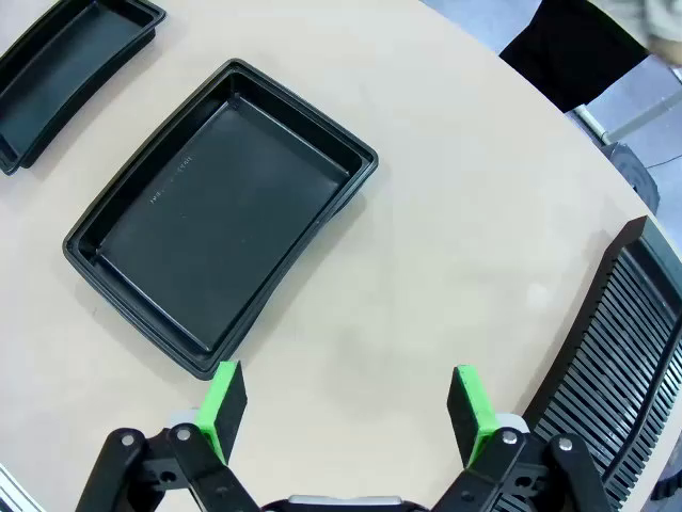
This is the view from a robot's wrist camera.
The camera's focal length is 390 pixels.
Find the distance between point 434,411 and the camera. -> Its depth is about 0.262 m.
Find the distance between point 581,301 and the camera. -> Its depth is about 0.299 m.
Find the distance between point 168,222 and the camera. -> Its depth is about 0.257 m.
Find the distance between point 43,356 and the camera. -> Its depth is about 0.223 m.
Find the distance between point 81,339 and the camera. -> Its depth is about 0.232 m.
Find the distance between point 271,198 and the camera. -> Its depth is about 0.272 m.
